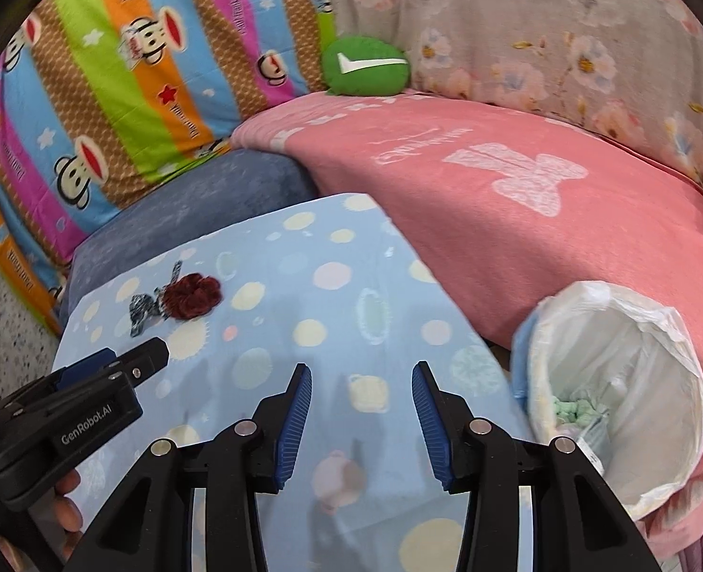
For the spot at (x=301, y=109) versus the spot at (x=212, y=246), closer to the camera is the spot at (x=212, y=246).
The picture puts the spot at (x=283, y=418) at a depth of 8.4 cm.
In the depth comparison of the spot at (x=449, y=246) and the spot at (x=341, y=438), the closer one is the spot at (x=341, y=438).
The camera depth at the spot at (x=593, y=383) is 30.4 cm.
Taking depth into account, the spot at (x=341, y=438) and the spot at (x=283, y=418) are 15.5 cm apart.
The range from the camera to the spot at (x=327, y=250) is 38.8 cm.
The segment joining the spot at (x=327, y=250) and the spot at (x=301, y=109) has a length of 77.6 cm.
